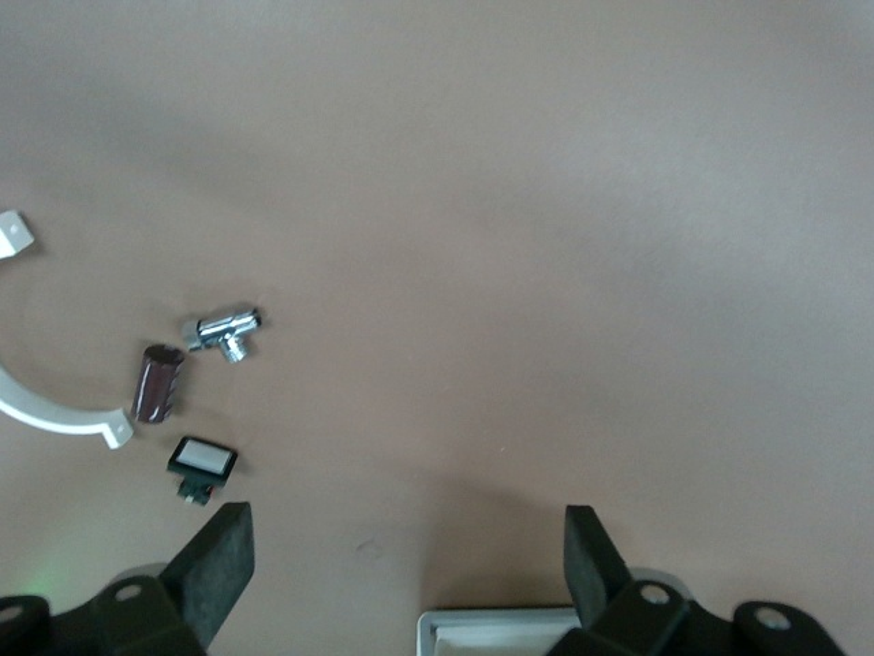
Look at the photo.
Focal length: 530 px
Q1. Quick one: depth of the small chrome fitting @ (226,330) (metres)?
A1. Somewhere near 0.409m.

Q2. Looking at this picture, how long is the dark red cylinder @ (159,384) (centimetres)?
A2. It measures roughly 6.7cm.

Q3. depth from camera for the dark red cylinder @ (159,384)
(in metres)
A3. About 0.421m from the camera.

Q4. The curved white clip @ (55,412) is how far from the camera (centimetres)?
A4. Maybe 44.5cm.

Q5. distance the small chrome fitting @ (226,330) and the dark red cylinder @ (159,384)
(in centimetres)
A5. Roughly 7.4cm in a straight line.

